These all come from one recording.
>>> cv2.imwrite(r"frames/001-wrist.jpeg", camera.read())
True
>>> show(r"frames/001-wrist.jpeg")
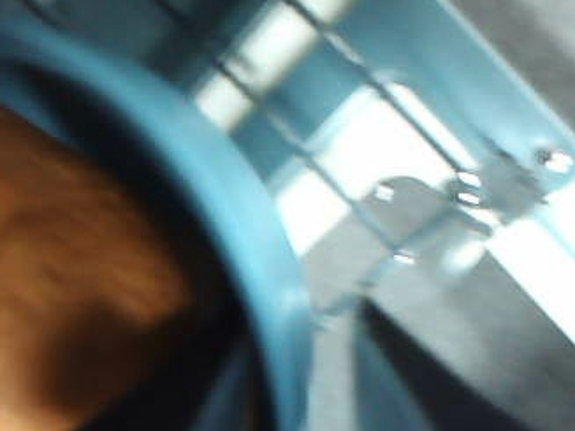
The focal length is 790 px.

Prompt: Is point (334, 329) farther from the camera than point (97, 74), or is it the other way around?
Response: point (334, 329)

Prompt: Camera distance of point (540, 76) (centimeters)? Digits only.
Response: 22.0

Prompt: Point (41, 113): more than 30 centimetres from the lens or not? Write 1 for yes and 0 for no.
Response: 0

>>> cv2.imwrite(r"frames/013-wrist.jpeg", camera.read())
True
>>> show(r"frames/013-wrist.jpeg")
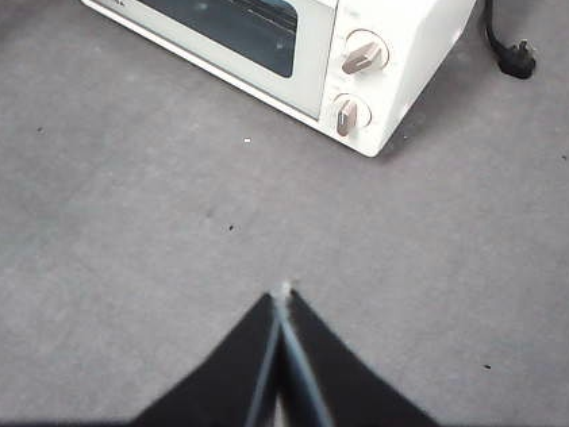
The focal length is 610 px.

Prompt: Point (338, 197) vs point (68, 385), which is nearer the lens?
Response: point (68, 385)

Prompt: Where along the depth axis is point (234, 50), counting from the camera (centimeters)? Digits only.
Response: 57.2

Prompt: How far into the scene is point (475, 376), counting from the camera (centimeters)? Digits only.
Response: 50.9

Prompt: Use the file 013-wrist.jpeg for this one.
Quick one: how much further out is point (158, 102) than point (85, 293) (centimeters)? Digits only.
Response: 10.3

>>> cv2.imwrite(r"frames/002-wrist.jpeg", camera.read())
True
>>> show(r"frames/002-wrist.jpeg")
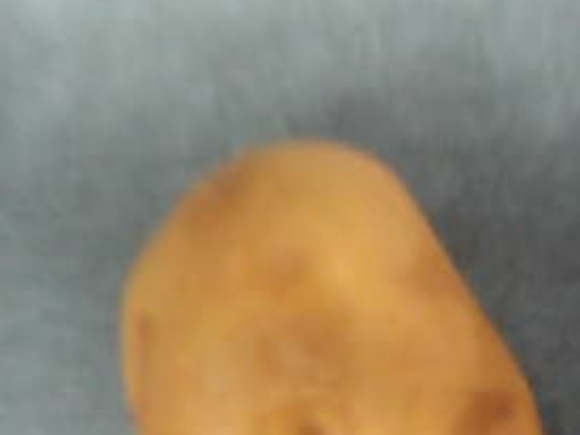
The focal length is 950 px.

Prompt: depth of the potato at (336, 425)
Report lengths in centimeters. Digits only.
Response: 13.1

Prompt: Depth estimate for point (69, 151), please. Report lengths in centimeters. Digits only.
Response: 21.5

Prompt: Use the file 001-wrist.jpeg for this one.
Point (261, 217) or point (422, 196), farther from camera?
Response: point (422, 196)

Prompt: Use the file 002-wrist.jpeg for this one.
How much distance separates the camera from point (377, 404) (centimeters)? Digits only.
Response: 13.2

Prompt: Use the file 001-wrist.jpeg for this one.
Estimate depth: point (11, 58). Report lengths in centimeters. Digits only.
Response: 12.6

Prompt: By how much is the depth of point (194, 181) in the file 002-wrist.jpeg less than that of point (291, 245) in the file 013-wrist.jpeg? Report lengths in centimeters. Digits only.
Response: 34.4

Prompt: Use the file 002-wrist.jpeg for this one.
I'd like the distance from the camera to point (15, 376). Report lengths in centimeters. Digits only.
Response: 19.7

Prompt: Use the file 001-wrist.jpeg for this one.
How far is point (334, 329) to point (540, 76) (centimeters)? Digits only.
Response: 10.4

